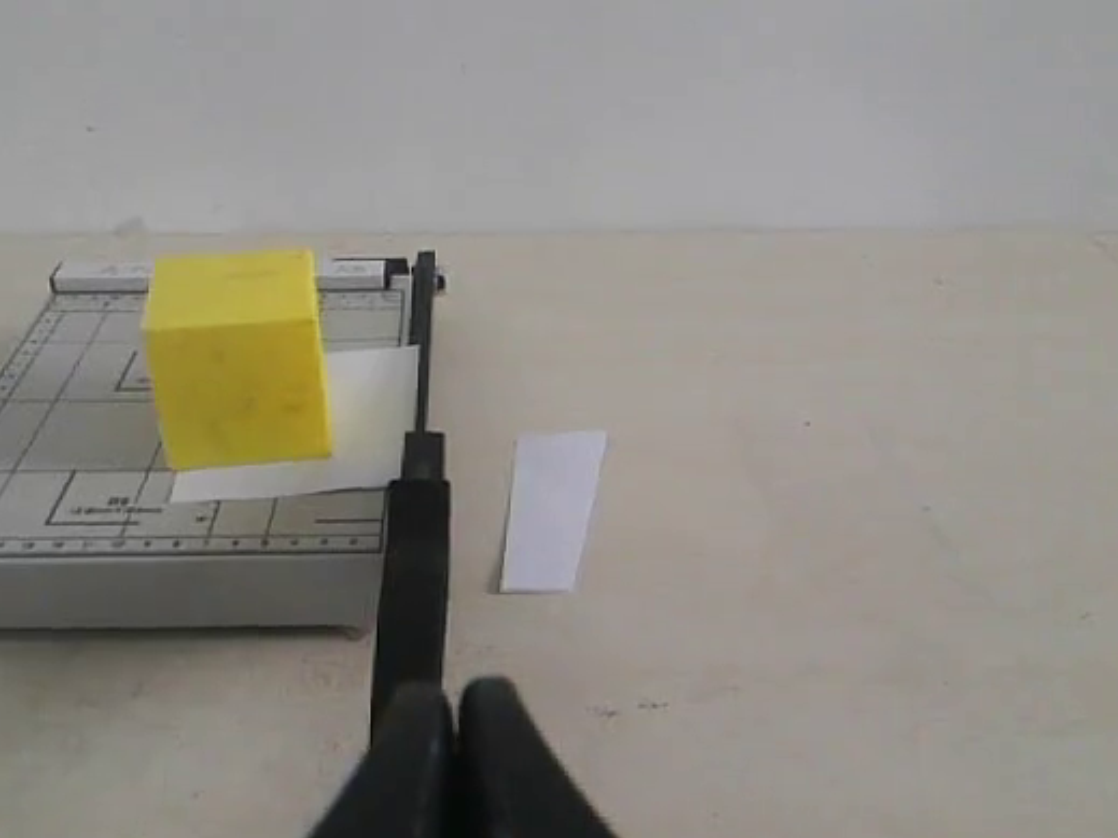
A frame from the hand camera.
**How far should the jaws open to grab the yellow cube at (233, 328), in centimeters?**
6.0 cm

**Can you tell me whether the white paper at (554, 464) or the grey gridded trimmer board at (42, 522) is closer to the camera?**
the grey gridded trimmer board

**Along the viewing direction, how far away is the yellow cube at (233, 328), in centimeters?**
36.6 cm

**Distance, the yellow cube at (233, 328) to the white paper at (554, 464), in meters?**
0.160 m

